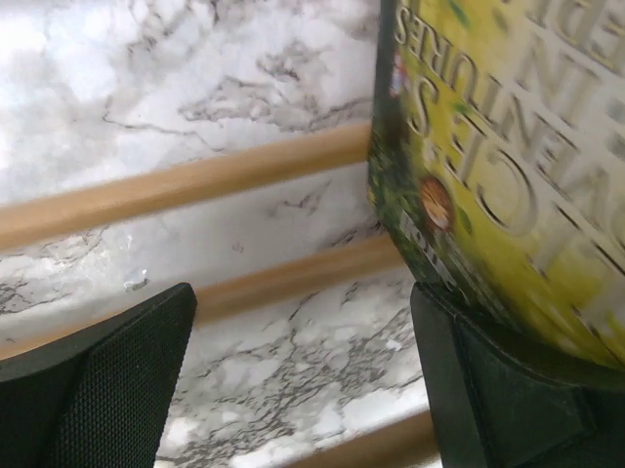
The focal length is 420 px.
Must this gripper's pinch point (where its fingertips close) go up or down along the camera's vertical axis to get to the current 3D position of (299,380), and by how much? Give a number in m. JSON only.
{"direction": "down", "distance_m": 0.053}

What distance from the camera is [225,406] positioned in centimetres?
20.3

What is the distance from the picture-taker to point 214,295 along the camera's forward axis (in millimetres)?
198

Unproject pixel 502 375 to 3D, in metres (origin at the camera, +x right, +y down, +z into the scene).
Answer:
(0.036, 0.027, 0.079)

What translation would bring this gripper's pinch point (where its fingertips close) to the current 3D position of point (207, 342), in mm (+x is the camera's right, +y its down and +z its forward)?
(-45, 31, 50)

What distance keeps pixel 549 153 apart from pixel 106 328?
0.337 feet

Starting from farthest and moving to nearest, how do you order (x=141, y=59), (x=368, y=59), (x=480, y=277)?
(x=368, y=59), (x=141, y=59), (x=480, y=277)

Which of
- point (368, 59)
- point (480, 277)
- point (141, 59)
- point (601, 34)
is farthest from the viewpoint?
point (368, 59)

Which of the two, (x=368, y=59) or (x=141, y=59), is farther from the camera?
(x=368, y=59)

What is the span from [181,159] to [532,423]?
0.168 m

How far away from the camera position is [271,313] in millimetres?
204

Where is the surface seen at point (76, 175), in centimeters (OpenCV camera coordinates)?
(-10.1, -2.5, 18.2)

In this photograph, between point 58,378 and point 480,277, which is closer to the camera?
point 58,378

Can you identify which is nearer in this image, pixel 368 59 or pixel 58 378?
pixel 58 378

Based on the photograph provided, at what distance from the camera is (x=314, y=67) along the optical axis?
0.659 feet

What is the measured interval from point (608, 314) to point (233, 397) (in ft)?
0.557

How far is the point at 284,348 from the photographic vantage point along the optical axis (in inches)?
8.15

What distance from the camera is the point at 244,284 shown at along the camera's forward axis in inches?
7.90

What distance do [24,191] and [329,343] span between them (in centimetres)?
15.2

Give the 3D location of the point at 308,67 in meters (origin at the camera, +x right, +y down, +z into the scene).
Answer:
(-0.002, -0.078, 0.200)

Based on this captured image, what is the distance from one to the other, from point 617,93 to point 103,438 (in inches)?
4.50

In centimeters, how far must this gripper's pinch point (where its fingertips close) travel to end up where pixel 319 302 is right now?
6.2

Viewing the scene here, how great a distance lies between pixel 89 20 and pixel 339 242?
0.145 meters

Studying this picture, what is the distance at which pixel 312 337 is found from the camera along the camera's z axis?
0.210 m

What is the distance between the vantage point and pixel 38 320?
0.599 ft

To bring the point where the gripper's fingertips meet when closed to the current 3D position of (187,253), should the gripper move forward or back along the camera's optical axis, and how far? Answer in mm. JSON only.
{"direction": "forward", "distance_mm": 45}

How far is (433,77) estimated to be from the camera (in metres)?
0.107
